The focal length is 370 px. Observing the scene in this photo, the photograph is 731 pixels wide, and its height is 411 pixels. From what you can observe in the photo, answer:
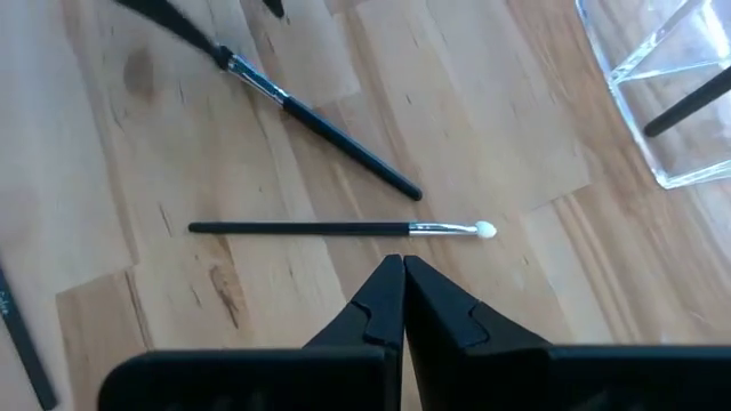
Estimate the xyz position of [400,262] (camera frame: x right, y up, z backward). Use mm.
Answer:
(7, -15, -100)

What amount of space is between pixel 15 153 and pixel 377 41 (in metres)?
0.20

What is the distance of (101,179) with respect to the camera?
0.19 m

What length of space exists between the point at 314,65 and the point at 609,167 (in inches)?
6.07

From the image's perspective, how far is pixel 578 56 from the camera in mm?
186

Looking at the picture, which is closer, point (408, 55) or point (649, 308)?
point (649, 308)

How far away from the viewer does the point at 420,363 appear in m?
0.09

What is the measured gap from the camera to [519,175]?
0.17 metres

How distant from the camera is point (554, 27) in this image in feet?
0.62

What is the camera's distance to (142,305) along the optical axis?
0.17 metres

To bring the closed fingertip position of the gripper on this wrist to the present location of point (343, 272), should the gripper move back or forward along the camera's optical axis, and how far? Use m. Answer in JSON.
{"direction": "forward", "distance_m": 0.062}

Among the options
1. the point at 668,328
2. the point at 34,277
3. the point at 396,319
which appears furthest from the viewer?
the point at 34,277

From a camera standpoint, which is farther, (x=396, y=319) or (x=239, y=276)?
(x=239, y=276)

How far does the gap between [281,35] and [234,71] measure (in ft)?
0.10

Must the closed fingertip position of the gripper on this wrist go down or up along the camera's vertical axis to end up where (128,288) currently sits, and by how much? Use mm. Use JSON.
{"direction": "down", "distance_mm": 21}

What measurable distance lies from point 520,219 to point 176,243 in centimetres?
16.4

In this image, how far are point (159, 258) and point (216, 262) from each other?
29 mm

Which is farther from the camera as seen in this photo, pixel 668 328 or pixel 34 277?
pixel 34 277

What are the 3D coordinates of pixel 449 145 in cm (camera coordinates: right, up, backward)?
(3.7, 2.9, -18.1)

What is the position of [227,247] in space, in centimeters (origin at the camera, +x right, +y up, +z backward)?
(-7.0, -2.0, -17.8)

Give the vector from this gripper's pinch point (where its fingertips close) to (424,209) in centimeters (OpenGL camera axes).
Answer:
(1.4, 1.7, -6.6)

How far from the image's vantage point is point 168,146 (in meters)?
0.19

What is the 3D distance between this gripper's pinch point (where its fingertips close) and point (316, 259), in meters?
0.07

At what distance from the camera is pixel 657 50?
184 mm

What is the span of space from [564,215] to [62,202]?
0.25 metres

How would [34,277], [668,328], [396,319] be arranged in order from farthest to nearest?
[34,277] > [668,328] > [396,319]

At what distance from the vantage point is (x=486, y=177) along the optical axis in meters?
0.18
